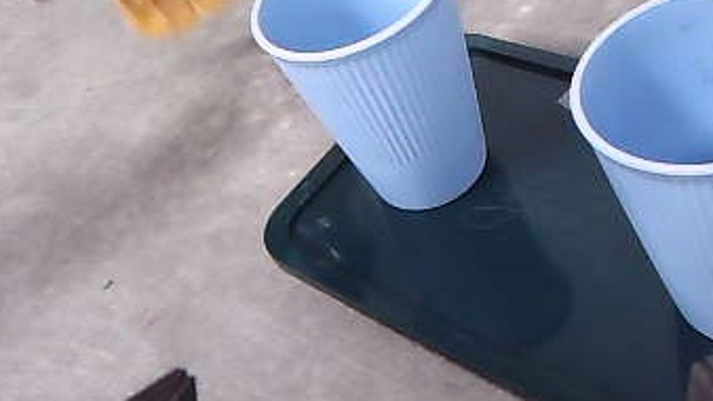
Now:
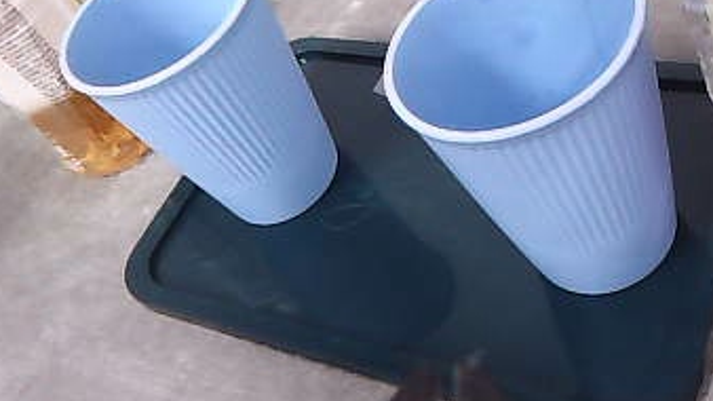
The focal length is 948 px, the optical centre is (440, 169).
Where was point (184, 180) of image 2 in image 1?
[335, 151]
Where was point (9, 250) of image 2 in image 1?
[157, 186]
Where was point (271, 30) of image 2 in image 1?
[454, 24]
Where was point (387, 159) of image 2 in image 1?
[536, 168]
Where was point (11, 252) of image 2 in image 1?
[158, 188]
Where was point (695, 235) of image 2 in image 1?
out of view
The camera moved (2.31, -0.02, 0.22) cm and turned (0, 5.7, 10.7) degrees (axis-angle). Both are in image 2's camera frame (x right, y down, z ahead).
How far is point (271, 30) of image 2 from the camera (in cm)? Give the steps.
Match in image 1: (454, 24)
Lens distortion: small
Corrected for the turn = (454, 24) rotated by (0, -5.7, -10.7) degrees = (333, 32)
Disparity in x = 333 - 271 = 62 px
Pixels from centre = 333 - 440 = -107 px
Depth = (focal length * move right - pixels from centre * move ahead) / disparity = (948 * 2.31 - (-107) * 0.22) / 62 = (2189.88 - (-23.54)) / 62 = 2213.42 / 62 = 35.7 cm
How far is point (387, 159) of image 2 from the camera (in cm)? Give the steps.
Match in image 1: (536, 168)
Lens distortion: small
Corrected for the turn = (536, 168) rotated by (0, -5.7, -10.7) degrees = (440, 159)
Disparity in x = 440 - 387 = 53 px
Pixels from centre = 440 - 440 = 0 px
Depth = (focal length * move right - pixels from centre * move ahead) / disparity = (948 * 2.31 - 0 * 0.22) / 53 = (2189.88 - 0) / 53 = 2189.88 / 53 = 41.3 cm
